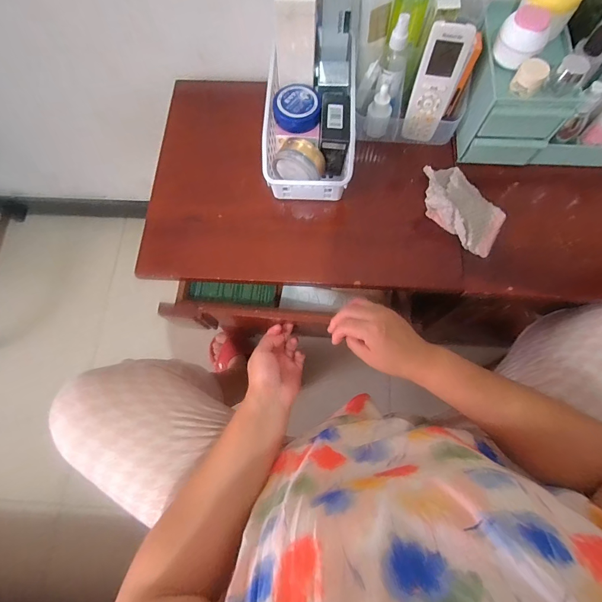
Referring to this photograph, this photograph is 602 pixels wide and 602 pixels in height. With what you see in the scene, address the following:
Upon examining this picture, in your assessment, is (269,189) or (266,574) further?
(269,189)

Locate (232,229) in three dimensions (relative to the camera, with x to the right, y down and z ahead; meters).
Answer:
(-0.103, -0.109, 0.533)

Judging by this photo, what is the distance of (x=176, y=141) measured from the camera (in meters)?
0.564

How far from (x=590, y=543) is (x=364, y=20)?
606 mm

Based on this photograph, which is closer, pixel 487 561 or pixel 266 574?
pixel 487 561

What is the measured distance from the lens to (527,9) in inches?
16.37

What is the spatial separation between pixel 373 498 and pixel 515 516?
103 millimetres

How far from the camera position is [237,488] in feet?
1.282

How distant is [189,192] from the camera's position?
1.786ft

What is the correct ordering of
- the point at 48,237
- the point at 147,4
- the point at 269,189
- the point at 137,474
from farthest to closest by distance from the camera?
1. the point at 48,237
2. the point at 147,4
3. the point at 269,189
4. the point at 137,474

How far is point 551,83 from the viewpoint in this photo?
0.428m

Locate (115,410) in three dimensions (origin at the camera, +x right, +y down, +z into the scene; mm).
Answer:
(-241, 143, 458)

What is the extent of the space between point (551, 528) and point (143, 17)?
0.903m

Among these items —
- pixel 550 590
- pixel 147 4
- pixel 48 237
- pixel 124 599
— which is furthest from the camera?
pixel 48 237

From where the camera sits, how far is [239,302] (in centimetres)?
57.2

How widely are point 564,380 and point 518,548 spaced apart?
1.049ft

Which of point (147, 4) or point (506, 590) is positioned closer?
point (506, 590)

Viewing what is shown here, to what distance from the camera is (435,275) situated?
0.493 meters

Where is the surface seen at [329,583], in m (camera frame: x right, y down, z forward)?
(0.019, 0.191, 0.238)

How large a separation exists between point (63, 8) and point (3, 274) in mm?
765

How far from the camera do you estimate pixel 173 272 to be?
505mm

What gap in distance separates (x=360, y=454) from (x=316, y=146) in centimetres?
40.6

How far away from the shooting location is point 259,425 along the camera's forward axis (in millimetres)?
426
